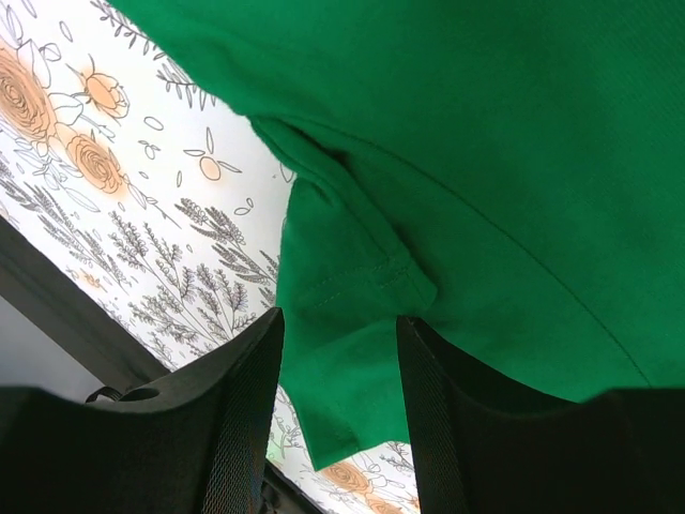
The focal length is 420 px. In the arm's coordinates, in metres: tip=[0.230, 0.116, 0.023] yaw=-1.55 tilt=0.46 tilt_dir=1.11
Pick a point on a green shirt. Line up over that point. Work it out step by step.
Green shirt: at (484, 150)
Spot straight below the gripper: (339, 315)
Gap right in the image ≈ 0.036 m
Gap up in the image ≈ 0.066 m
Image right, in the arm's axes = (cos(yaw), sin(yaw)) = (cos(-1.55), sin(-1.55)) = (0.021, -1.000)
Image up, in the arm's axes = (-sin(yaw), cos(yaw)) = (1.000, 0.021)
Move = gap right × image right + gap up × image up = 0.036 × (0.021, -1.000) + 0.066 × (1.000, 0.021) = (0.067, -0.035) m
New position = tip + move = (0.230, 0.116) + (0.067, -0.035) = (0.297, 0.081) m
Distance to move = √(0.067² + (-0.035)²) = 0.076 m
Lined up already (within 0.02 m)? 0.076 ≥ 0.02, so no
